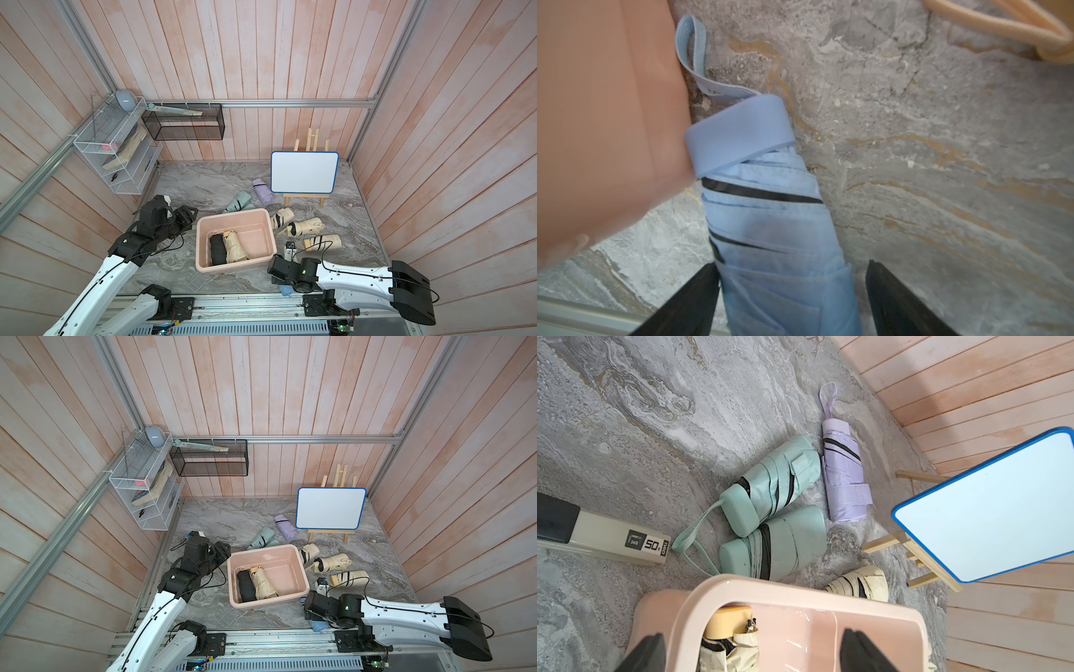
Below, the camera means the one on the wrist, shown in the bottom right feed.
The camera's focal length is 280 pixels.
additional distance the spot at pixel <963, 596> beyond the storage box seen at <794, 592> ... 64.2 cm
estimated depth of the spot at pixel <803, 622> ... 40.2 cm
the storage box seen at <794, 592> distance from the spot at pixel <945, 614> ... 71.4 cm
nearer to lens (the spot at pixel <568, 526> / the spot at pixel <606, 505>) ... The spot at pixel <568, 526>
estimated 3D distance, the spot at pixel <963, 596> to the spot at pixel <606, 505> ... 86.3 cm
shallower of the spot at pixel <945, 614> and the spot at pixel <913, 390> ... The spot at pixel <913, 390>
